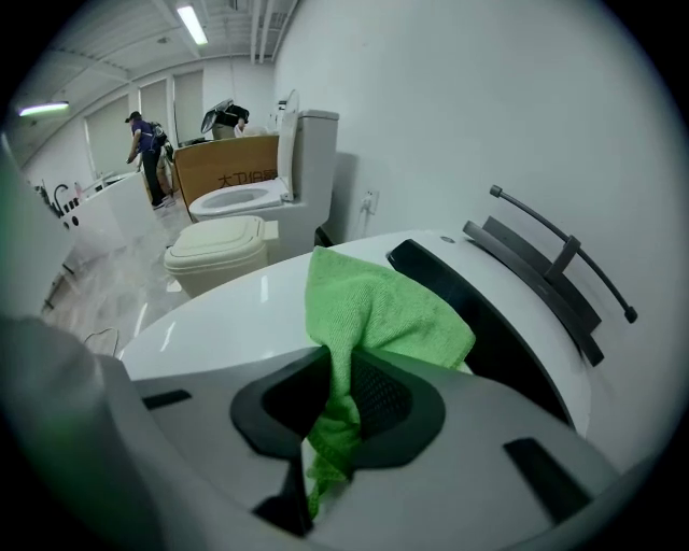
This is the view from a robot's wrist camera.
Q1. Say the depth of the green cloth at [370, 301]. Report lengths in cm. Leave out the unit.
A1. 11.1

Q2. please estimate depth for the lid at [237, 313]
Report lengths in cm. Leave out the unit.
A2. 14.1

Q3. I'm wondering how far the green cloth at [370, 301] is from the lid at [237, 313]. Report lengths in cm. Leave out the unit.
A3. 12.9

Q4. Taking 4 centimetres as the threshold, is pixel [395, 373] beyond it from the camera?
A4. yes

